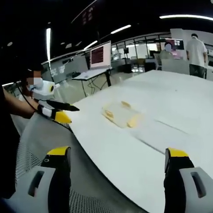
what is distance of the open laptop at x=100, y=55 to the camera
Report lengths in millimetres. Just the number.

794

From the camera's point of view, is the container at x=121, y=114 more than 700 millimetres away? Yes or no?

No.

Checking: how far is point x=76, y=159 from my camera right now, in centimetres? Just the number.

25.8

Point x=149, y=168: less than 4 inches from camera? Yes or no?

No.

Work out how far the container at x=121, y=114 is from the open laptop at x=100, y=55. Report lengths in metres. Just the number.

0.655

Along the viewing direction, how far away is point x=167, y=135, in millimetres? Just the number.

238

